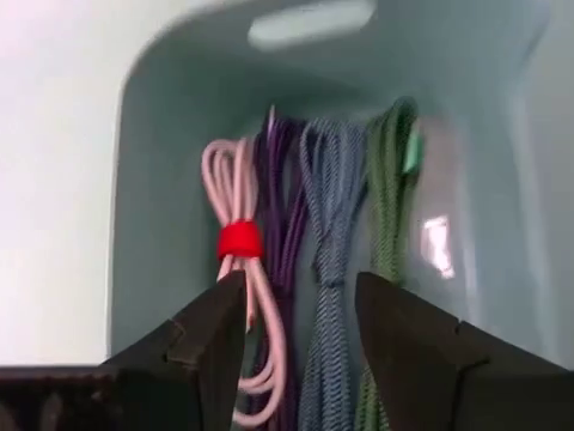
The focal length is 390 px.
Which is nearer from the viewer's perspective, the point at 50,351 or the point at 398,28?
the point at 398,28

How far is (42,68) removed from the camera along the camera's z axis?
26.5 centimetres

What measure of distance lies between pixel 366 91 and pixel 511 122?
6.7cm

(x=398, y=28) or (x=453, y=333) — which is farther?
(x=398, y=28)

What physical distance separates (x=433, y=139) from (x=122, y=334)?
6.32 inches

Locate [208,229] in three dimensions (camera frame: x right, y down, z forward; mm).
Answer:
(-40, 7, 197)

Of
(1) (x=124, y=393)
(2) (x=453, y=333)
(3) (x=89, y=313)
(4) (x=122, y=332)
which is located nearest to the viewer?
(1) (x=124, y=393)

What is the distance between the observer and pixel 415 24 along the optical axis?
16.0 centimetres

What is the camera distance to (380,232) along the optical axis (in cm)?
18.5

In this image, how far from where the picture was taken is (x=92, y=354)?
22.4 cm

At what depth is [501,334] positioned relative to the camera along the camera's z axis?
0.561 feet

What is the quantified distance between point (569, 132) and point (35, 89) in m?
0.320

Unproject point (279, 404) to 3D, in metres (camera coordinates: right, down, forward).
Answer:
(-0.004, 0.087, 0.177)

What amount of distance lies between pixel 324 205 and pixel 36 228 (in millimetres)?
193

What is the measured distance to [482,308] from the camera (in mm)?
174

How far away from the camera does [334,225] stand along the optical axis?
0.626 feet

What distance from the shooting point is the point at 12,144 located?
0.862ft
